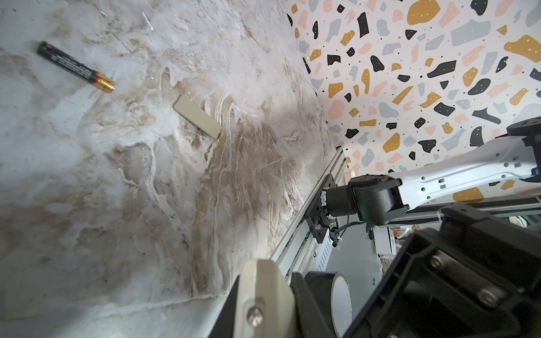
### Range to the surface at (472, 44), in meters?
0.471 meters.

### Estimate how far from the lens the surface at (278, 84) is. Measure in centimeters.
41.7 centimeters.

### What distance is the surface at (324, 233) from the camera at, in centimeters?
40.4 centimeters.

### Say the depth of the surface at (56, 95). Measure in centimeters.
13.8 centimeters.

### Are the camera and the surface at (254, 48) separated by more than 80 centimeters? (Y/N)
N.

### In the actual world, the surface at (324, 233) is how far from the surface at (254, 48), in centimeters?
37.8 centimeters.

